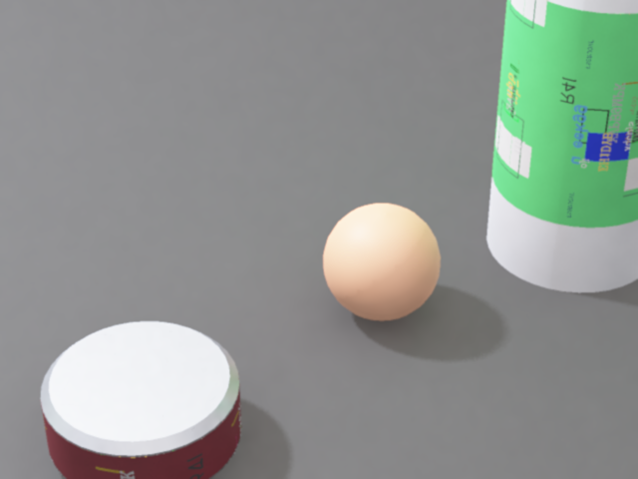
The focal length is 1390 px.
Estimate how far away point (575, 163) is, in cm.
65.8
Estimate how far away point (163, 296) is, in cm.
69.9
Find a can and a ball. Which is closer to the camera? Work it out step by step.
Can: at (143, 404), depth ~ 58.3 cm
Ball: at (382, 261), depth ~ 64.7 cm
Comparison: 58.3 < 64.7
Answer: can
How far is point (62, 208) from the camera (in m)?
0.763
